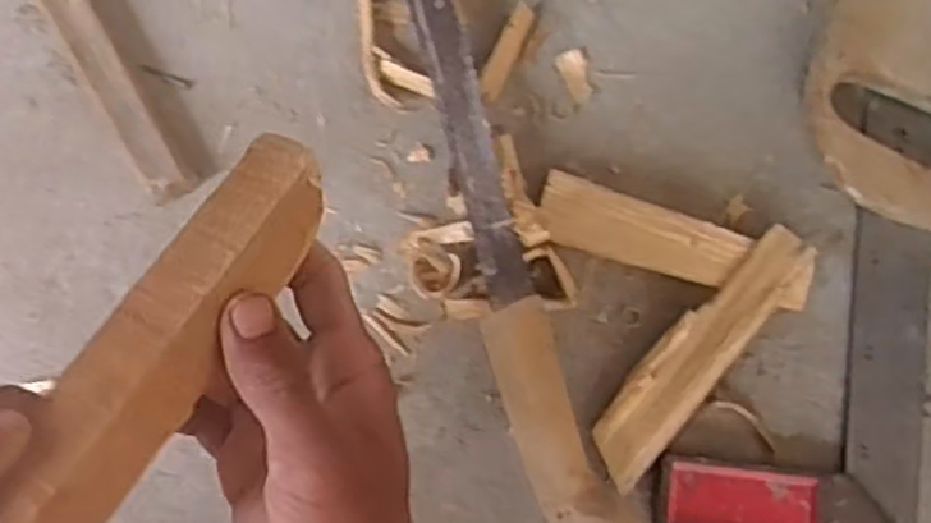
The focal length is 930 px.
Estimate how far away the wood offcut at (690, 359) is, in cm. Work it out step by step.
Endpoints: (802, 242), (602, 464)
Actual size ~ 15.2 cm
Apparent size = sqrt((802 - 602)**2 + (464 - 242)**2) = 299 px
Depth = focal length * actual size / apparent size = 930 * 15.2 / 299 = 47.3 cm
